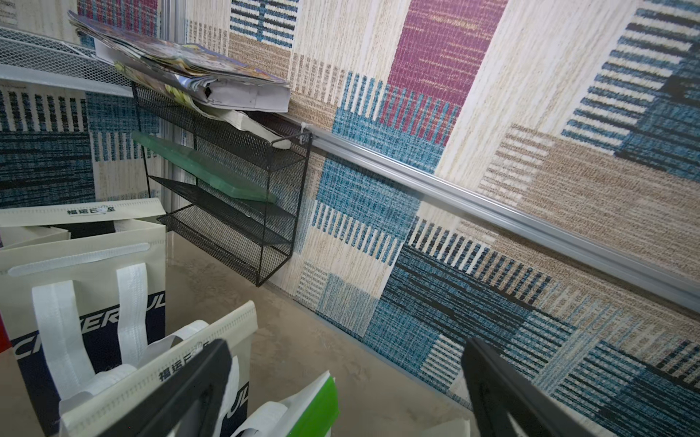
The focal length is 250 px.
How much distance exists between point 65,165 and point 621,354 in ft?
3.52

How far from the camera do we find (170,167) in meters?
0.66

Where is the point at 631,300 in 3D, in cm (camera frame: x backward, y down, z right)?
(-38.5, 12.3, 44.8)

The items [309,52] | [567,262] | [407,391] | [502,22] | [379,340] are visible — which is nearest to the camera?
[502,22]

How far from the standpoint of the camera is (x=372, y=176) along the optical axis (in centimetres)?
49.3

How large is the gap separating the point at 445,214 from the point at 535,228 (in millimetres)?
135

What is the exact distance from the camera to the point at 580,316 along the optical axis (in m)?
0.42

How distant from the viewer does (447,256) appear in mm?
480

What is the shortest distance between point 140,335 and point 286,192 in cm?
34.1

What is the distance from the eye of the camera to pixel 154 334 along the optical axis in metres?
0.33

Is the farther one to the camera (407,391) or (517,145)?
(407,391)

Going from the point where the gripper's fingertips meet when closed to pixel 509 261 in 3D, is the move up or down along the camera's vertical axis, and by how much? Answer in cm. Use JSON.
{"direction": "down", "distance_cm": 2.5}

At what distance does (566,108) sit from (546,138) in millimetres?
41

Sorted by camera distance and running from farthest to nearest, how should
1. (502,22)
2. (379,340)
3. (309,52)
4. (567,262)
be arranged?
(379,340) > (309,52) > (567,262) > (502,22)

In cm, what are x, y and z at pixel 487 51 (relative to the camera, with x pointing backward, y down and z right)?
(-36.2, -22.7, 20.8)

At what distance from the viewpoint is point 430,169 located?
0.45m

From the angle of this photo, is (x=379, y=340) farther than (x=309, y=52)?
Yes

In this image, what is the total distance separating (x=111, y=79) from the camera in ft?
1.58

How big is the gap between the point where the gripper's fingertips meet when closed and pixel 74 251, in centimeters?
29.6

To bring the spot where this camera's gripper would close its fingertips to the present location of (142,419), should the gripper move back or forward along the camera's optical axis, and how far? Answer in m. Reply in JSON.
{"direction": "back", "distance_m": 0.035}

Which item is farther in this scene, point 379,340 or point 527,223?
point 379,340

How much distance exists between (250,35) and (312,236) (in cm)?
41.6

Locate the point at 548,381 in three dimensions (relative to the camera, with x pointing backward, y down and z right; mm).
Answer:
(-466, 293, 384)

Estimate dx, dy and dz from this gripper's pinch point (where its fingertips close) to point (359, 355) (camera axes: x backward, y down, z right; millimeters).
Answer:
(-449, 237, 30)

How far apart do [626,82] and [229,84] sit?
0.52 metres

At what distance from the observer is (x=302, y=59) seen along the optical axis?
47.4 cm

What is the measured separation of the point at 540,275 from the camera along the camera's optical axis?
427mm
